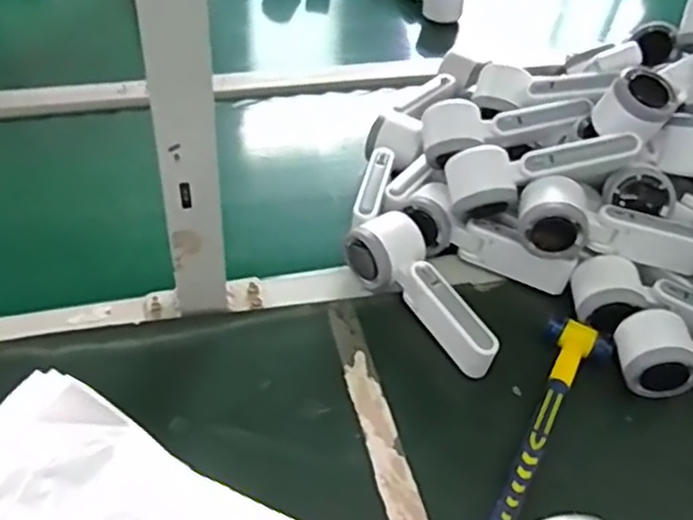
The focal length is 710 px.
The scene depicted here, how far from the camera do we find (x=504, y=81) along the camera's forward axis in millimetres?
751

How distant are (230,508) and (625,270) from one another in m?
0.395

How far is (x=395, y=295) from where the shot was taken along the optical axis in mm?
632

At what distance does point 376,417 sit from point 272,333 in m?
0.111

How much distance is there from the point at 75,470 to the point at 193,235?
18.4 cm

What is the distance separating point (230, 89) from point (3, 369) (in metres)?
0.439

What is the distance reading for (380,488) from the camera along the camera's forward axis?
0.516m

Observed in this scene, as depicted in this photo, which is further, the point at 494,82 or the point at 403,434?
the point at 494,82

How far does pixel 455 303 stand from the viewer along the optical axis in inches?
23.03

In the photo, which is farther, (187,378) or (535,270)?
(535,270)

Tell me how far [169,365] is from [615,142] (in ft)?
1.372

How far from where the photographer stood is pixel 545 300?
2.140 feet

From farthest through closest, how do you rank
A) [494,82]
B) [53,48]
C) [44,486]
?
[53,48]
[494,82]
[44,486]

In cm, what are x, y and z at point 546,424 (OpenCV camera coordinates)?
(15.3, 12.6, 54.3)

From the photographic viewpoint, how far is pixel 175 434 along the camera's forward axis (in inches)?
20.73

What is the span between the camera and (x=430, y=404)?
57.5 cm

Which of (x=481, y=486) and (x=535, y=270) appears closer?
(x=481, y=486)

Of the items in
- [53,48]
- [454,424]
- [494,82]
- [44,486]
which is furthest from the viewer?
[53,48]

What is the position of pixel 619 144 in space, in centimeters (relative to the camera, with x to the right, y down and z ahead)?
(23.7, -10.0, 61.4)

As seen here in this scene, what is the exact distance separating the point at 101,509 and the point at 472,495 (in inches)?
10.23

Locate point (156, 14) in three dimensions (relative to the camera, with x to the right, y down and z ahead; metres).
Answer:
(-0.107, -0.138, 0.399)

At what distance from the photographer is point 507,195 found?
24.59 inches

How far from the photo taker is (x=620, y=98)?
0.633 meters
